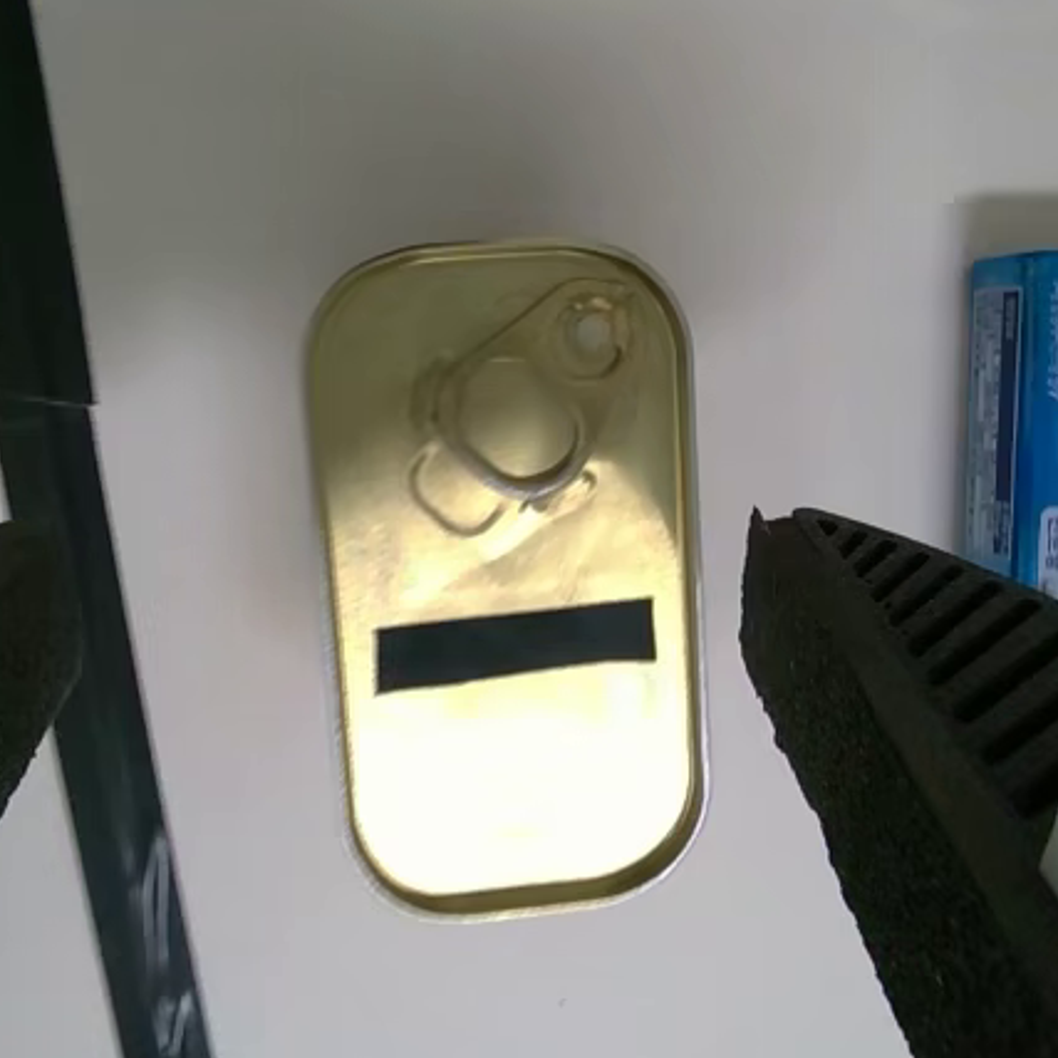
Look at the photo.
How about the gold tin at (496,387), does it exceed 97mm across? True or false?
False.
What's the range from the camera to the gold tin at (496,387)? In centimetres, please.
I'd estimate 13.8cm.
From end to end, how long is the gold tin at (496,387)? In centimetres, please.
That's around 9.8cm.
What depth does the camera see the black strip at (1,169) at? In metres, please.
About 0.176m from the camera.
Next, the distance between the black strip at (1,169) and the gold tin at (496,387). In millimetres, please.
Roughly 107mm.
